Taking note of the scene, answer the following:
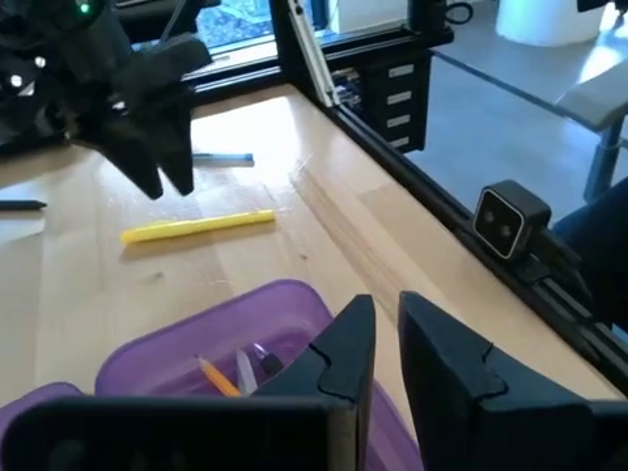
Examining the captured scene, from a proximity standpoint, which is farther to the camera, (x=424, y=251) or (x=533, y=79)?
(x=533, y=79)

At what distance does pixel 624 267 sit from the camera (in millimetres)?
661

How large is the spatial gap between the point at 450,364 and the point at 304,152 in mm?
436

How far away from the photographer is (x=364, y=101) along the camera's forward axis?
704 mm

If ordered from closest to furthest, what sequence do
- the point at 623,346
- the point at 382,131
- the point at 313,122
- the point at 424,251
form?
1. the point at 623,346
2. the point at 424,251
3. the point at 313,122
4. the point at 382,131

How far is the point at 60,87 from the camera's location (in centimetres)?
30.4

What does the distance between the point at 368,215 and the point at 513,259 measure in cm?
13.4

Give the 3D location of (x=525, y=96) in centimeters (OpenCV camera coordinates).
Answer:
(133.0, -87.7, 258.1)

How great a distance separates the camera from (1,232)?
42.9 centimetres

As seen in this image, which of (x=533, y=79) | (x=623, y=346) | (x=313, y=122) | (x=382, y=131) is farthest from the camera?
(x=533, y=79)

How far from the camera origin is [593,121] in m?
0.647

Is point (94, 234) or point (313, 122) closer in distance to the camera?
point (94, 234)

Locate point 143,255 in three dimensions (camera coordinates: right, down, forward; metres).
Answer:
(-0.149, 0.018, 0.381)

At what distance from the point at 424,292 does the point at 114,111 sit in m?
0.273

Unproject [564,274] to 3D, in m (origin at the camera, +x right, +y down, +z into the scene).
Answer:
(0.171, 0.026, 0.278)

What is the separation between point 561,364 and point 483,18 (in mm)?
4305

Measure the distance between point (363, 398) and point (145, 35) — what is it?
90.3 centimetres

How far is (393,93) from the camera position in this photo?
71.0 centimetres

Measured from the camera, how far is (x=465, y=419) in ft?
0.213

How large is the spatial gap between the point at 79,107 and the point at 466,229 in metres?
0.317

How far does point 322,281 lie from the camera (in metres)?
0.335

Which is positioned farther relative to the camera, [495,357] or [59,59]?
[59,59]

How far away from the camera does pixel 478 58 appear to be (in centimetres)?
313.0
